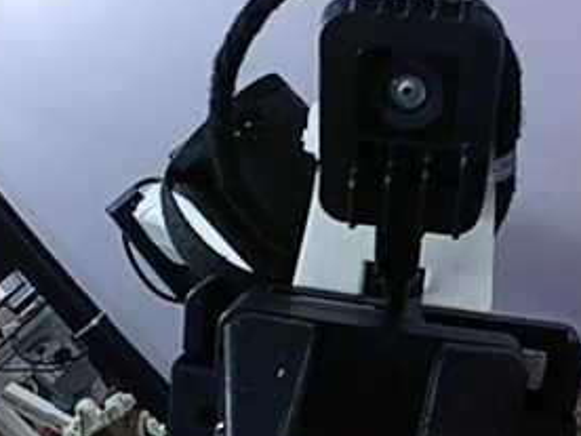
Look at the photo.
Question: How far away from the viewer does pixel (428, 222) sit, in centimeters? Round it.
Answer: About 15 cm.

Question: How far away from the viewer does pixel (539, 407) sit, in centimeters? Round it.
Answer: About 17 cm.

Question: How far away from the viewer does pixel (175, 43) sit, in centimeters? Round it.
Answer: About 68 cm.

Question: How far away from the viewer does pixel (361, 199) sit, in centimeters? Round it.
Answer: About 15 cm.

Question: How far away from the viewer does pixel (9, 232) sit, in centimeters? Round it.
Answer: About 73 cm.

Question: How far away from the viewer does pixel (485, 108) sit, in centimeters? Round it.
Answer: About 14 cm.

